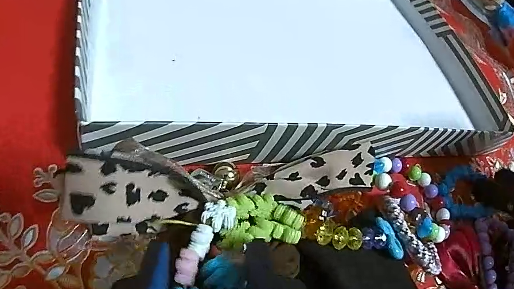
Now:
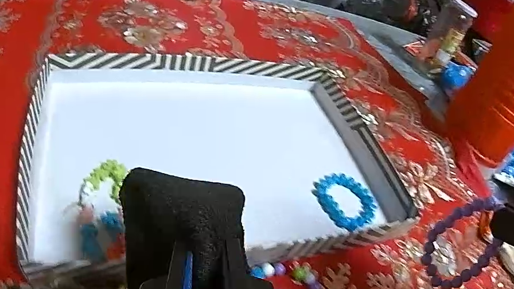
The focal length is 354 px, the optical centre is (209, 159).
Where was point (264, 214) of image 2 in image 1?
[369, 102]
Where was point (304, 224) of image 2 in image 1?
[409, 121]
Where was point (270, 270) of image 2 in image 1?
[388, 165]
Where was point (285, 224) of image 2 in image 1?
[392, 117]
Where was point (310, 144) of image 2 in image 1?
[398, 43]
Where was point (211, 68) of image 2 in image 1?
out of view
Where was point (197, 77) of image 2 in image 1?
out of view
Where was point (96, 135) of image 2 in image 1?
out of view
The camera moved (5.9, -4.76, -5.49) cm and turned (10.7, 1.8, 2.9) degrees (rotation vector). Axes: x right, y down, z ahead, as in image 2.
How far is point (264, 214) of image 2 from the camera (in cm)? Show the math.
Match in image 1: (369, 102)
Lens distortion: too large to triangulate
Depth ≈ 29.3 cm
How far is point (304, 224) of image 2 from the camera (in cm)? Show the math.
Match in image 1: (409, 121)
Lens distortion: too large to triangulate
Depth ≈ 29.4 cm
